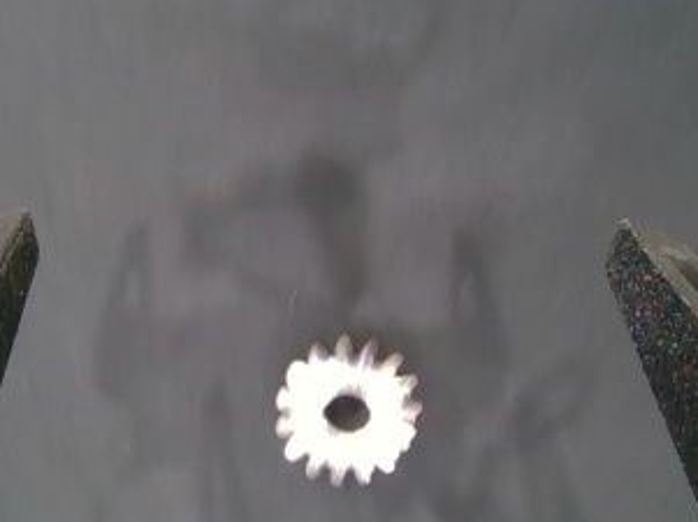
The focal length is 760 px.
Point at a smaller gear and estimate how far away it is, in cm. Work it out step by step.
Pixel: (349, 411)
Endpoints: (279, 390), (414, 431)
Apparent size = √((414 - 279)² + (431 - 390)²) = 141 px
Physical size ≈ 4.3 cm
Distance from the camera = focal length × physical size / apparent size = 760 × 4.3 / 141 = 23.2 cm
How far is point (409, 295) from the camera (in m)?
0.250
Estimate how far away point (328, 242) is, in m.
0.248
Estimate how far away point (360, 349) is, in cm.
25.2
